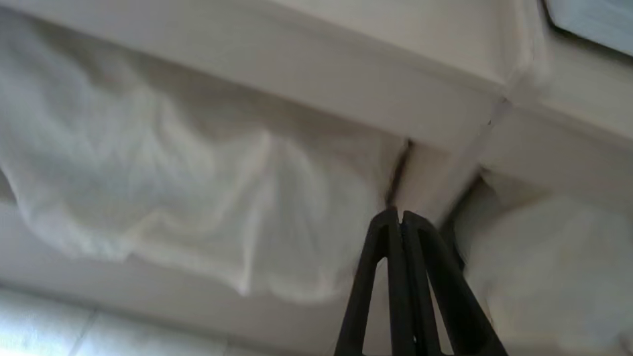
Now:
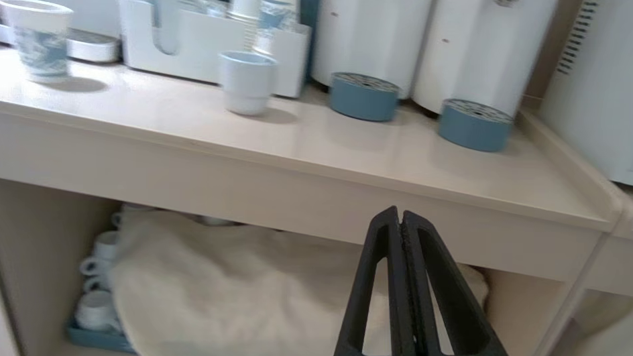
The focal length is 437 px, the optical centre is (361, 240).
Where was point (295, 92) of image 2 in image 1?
out of view
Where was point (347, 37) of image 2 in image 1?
out of view
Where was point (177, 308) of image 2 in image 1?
[38, 116]
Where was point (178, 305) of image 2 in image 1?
[38, 113]
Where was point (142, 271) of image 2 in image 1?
out of view
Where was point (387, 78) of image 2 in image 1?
out of view
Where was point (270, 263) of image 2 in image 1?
[143, 76]
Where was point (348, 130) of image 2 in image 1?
out of view
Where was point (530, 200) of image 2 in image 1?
[410, 39]
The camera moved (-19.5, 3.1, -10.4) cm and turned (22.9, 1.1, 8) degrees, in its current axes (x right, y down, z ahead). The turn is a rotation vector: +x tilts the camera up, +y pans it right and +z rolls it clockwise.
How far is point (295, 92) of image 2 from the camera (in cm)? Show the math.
Match in image 1: out of view, so can't triangulate
Estimated depth ≈ 73.8 cm
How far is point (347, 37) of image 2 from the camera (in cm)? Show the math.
Match in image 1: out of view, so can't triangulate
Estimated depth ≈ 76.4 cm
